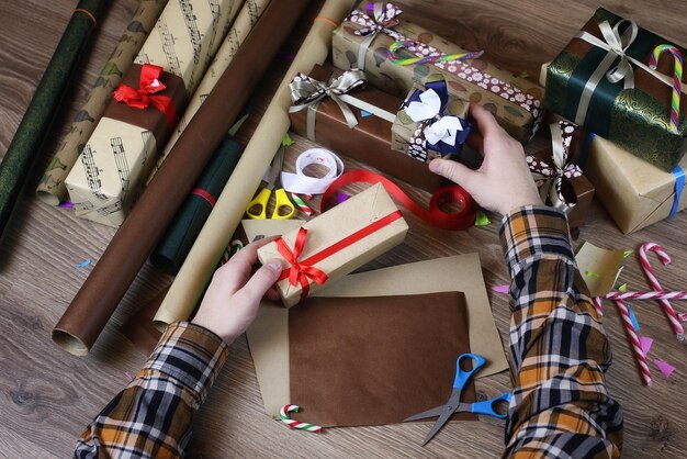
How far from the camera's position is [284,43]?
4.95ft

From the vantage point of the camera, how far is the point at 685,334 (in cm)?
123

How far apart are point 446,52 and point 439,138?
0.24 meters

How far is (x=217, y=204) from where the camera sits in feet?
4.28

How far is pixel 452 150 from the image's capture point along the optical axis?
4.09 feet

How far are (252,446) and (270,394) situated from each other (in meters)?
0.08

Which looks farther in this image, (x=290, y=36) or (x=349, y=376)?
(x=290, y=36)

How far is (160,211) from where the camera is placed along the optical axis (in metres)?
1.28

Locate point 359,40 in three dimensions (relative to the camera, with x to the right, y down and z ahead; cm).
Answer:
(3, -34, 140)

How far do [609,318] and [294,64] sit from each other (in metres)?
0.72

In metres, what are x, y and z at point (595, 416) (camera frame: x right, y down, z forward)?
(0.34, 0.25, 1.03)

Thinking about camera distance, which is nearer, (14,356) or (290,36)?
(14,356)

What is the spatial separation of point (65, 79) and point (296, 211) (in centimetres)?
52

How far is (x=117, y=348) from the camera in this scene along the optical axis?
1249 millimetres

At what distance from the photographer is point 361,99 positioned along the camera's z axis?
1349 millimetres

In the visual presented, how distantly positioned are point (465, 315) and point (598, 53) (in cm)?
48

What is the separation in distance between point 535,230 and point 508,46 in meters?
0.50

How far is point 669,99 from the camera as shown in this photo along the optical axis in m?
1.20

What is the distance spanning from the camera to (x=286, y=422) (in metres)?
1.17

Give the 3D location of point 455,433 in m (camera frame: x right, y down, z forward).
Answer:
(0.17, 0.31, 1.16)
